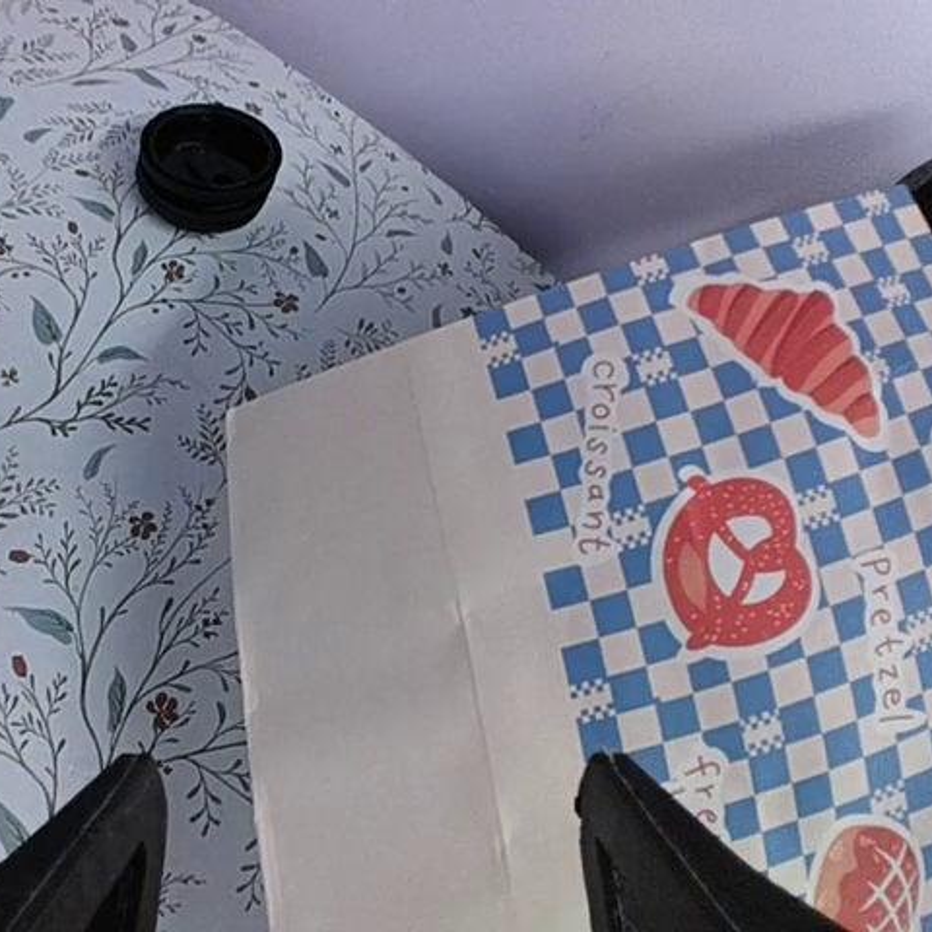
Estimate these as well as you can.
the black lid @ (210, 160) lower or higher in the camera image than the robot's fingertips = higher
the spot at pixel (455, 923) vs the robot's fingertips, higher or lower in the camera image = lower
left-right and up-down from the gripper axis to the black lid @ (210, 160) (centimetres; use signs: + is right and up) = [-10, 9]
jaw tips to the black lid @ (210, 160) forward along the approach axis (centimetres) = 37
